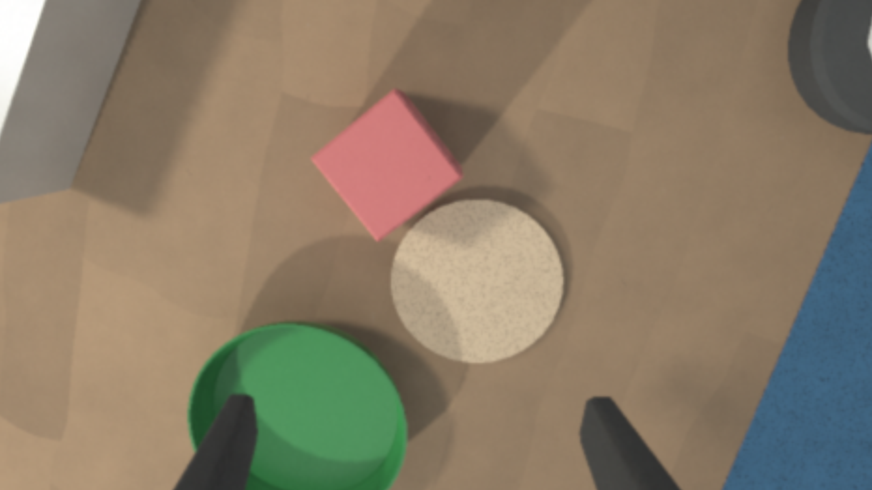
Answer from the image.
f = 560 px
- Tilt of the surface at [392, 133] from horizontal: 0 degrees
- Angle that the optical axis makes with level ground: 76 degrees
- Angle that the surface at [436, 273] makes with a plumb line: 90 degrees
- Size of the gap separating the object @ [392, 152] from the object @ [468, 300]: 0.9 cm
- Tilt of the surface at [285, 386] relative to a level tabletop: 0 degrees
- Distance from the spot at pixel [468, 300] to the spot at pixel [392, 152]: 9.9 cm
